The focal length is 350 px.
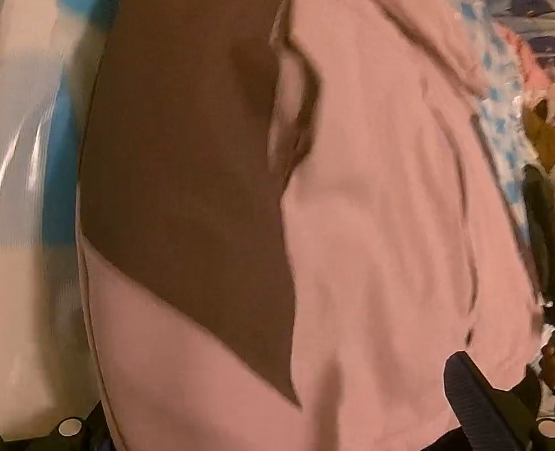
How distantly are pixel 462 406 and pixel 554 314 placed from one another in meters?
0.481

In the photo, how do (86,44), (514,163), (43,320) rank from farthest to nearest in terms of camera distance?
(514,163) > (86,44) > (43,320)

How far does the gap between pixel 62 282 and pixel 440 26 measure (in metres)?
0.459

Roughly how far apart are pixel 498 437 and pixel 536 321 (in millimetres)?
453

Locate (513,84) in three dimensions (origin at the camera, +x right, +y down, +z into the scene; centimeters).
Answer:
(87.4, -56.9, 102.5)

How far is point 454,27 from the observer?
38.6cm

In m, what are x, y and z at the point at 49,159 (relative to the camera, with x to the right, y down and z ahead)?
(-0.070, -0.022, 0.089)

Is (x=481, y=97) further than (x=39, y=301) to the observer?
Yes

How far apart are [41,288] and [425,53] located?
0.457 metres

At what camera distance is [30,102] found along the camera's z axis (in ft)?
0.280

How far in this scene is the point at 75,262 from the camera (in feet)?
0.294

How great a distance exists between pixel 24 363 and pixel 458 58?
53.7cm

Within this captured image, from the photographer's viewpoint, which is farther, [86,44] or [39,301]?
[86,44]

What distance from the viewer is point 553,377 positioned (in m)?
0.374

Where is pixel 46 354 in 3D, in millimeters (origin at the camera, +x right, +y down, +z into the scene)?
(-65, 33, 76)

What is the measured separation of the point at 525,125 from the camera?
1188 mm

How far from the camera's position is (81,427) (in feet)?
0.218

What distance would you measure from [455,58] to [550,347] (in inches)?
18.01

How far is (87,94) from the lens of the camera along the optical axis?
102 millimetres

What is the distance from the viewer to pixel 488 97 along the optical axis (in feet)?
2.469

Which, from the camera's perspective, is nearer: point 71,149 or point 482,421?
point 482,421

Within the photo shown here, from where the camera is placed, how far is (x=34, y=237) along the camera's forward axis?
0.266 feet

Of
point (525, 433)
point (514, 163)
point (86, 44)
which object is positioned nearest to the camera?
point (525, 433)
